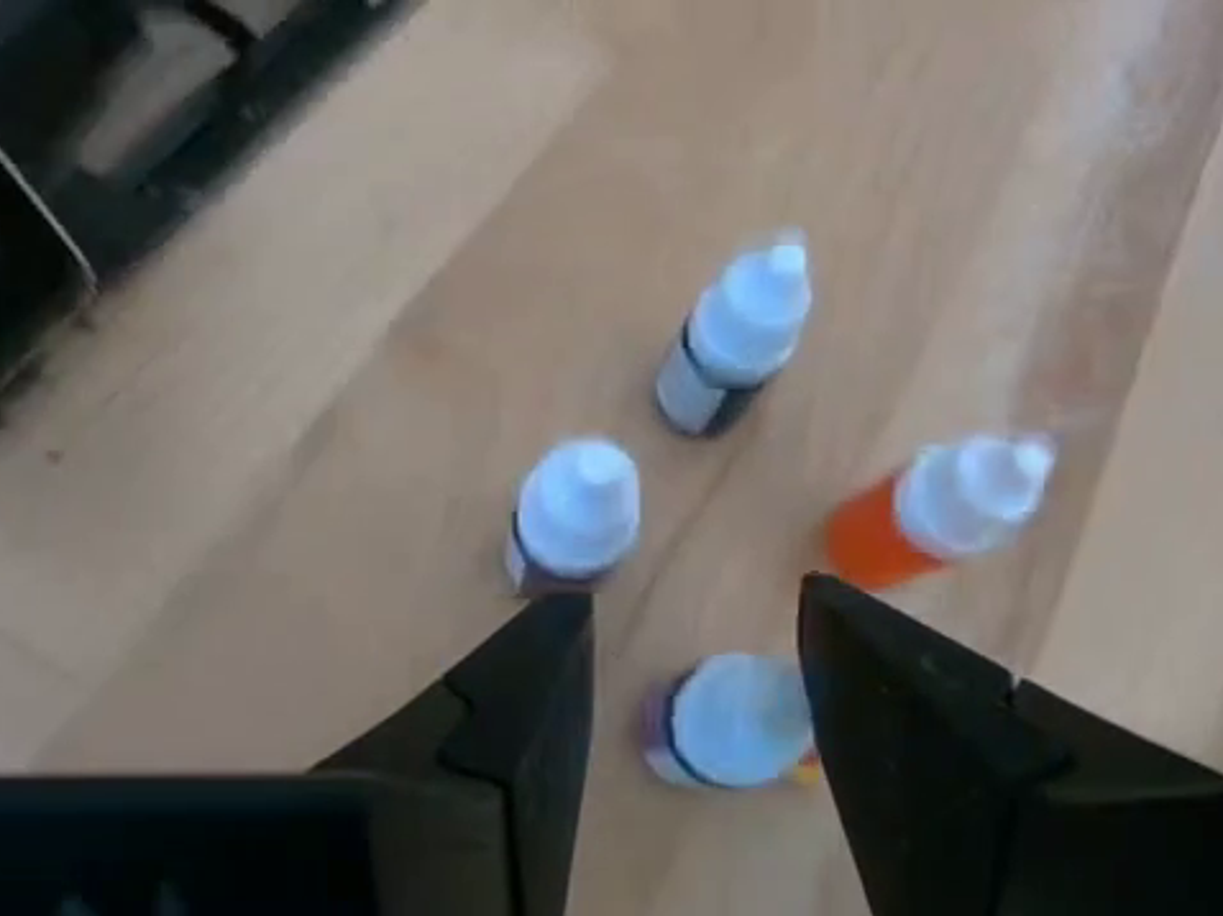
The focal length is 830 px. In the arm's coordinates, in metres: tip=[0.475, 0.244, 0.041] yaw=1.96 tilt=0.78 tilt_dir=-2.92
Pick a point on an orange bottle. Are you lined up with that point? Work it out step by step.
Orange bottle: pixel (947, 510)
Spot straight below the gripper: (638, 661)
Error right in the picture ≈ 0.042 m
Error up in the picture ≈ 0.018 m
Picture right, in the arm's axes = (cos(yaw), sin(yaw)) = (cos(1.96), sin(1.96)) = (-0.379, 0.925)
Picture up, in the arm's axes = (-sin(yaw), cos(yaw)) = (-0.925, -0.379)
Move = error right × picture right + error up × picture up = 0.042 × (-0.379, 0.925) + 0.018 × (-0.925, -0.379) = (-0.033, 0.032) m
New position = tip + move = (0.475, 0.244) + (-0.033, 0.032) = (0.442, 0.276) m
Distance to move = √((-0.033)² + 0.032²) = 0.046 m
Lined up (within 0.02 m)? 0.046 ≥ 0.02, so no
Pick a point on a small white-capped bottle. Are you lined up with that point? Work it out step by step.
Small white-capped bottle: pixel (743, 331)
Spot straight below the gripper: (638, 661)
Error right in the picture ≈ 0.010 m
Error up in the picture ≈ 0.045 m
Picture right, in the arm's axes = (cos(yaw), sin(yaw)) = (cos(1.96), sin(1.96)) = (-0.379, 0.925)
Picture up, in the arm's axes = (-sin(yaw), cos(yaw)) = (-0.925, -0.379)
Move = error right × picture right + error up × picture up = 0.010 × (-0.379, 0.925) + 0.045 × (-0.925, -0.379) = (-0.045, -0.008) m
New position = tip + move = (0.475, 0.244) + (-0.045, -0.008) = (0.430, 0.236) m
Distance to move = √((-0.045)² + (-0.008)²) = 0.046 m
Lined up (within 0.02 m)? 0.046 ≥ 0.02, so no
